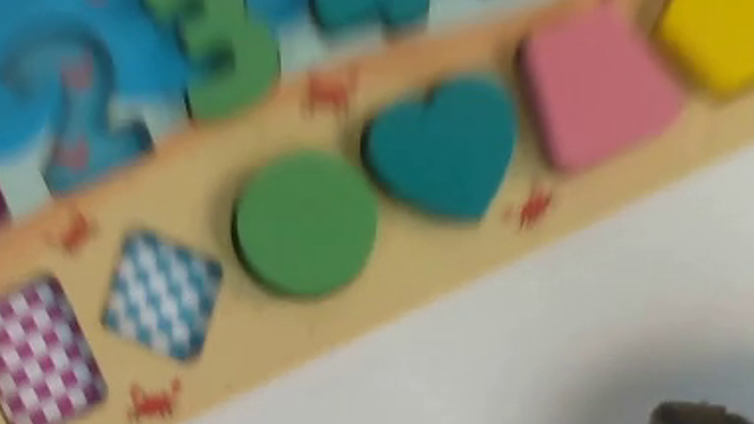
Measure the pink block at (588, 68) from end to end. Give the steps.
Physical size ≈ 3.4 cm
Endpoints: (564, 18), (626, 147)
Apparent size = √((626 − 564)² + (147 − 18)²) = 143 px
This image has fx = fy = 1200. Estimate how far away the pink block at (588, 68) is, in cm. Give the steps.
Depth = focal length × physical size / apparent size = 1200 × 3.4 / 143 = 28.5 cm
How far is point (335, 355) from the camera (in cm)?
28.9
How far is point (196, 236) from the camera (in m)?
0.29
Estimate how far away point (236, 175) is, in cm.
28.9
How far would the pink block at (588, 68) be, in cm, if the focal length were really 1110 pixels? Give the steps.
Depth = focal length × physical size / apparent size = 1110 × 3.4 / 143 = 26.4 cm
